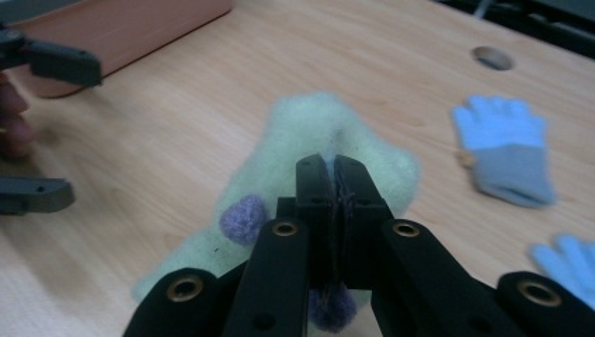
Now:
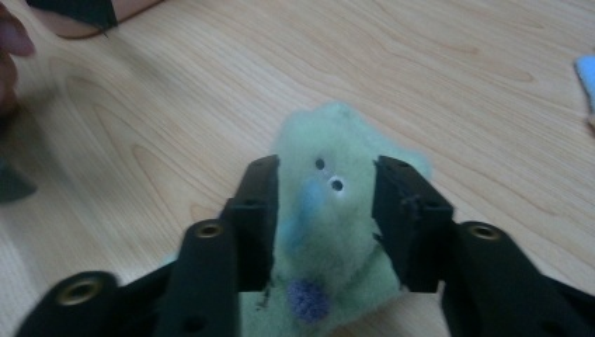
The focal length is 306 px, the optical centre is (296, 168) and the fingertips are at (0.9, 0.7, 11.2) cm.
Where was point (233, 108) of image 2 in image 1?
[196, 155]
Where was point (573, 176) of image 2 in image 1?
[449, 195]
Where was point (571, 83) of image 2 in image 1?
[448, 126]
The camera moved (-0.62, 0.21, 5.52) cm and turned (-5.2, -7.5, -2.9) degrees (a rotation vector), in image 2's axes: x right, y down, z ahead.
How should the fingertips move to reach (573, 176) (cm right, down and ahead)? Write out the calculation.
Match in image 1: (449, 195)
Lens distortion: small
With the camera's turn undone = (449, 195) rotated by (5.2, 7.5, 2.9) degrees = (501, 177)
Disparity in x = 501 - 573 = -72 px
Pixels from centre = 501 - 296 = 205 px
Depth = (focal length * move right - pixels from centre * move ahead) / disparity = (306 * (-0.62) - 205 * 5.52) / (-72) = (-189.72 - 1131.6) / (-72) = -1321.32 / (-72) = 18.4 cm
Right of the camera = (x - centre x) * depth / focal length = (573 - 296) * 18.4 / 306 = 16.7 cm
Down from the camera = (y - centre y) * depth / focal length = (176 - 168) * 18.4 / 306 = 0.5 cm
Offset = (right, down, depth) - fingertips = (16.7, 0.5, 18.4) - (0.9, 0.7, 11.2) = (15.8, -0.2, 7.2) cm
Is that point where the fingertips would close? no
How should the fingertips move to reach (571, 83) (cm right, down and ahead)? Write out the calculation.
Match in image 1: (448, 126)
Lens distortion: small
With the camera's turn undone = (448, 126) rotated by (5.2, 7.5, 2.9) degrees = (508, 102)
Disparity in x = 508 - 571 = -63 px
Pixels from centre = 508 - 296 = 212 px
Depth = (focal length * move right - pixels from centre * move ahead) / disparity = (306 * (-0.62) - 212 * 5.52) / (-63) = (-189.72 - 1170.24) / (-63) = -1359.96 / (-63) = 21.6 cm
Right of the camera ~ 19.6 cm
Down from the camera ~ -6.0 cm
Offset = (right, down, depth) - fingertips = (19.6, -6.0, 21.6) - (0.9, 0.7, 11.2) = (18.7, -6.7, 10.4) cm
Is that point where the fingertips would close? no
